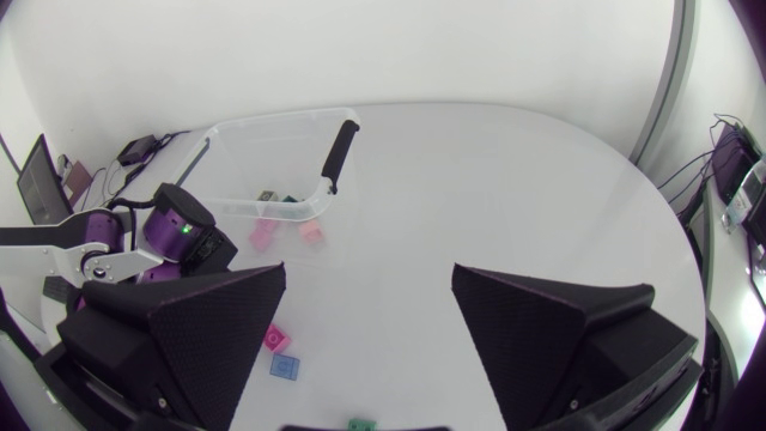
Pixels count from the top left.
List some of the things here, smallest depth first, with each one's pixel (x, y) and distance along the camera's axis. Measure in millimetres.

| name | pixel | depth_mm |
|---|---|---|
| blue toy block | [285, 366] | 293 |
| bright pink toy block | [274, 339] | 325 |
| bright pink toy block | [260, 238] | 453 |
| clear plastic bin | [283, 187] | 500 |

